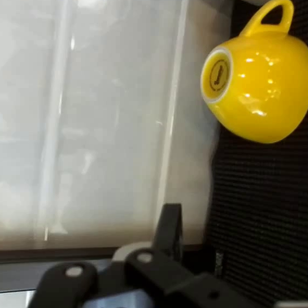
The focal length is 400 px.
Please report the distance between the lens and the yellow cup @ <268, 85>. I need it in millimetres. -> The depth is 287 millimetres.
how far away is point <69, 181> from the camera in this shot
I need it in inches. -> Maybe 13.6 inches.
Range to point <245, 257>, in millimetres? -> Roughly 341 millimetres.
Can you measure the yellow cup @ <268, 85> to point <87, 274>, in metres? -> They're about 0.222 metres apart.
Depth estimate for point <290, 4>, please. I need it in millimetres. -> Around 300 millimetres.
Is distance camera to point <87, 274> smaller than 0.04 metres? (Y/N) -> N.
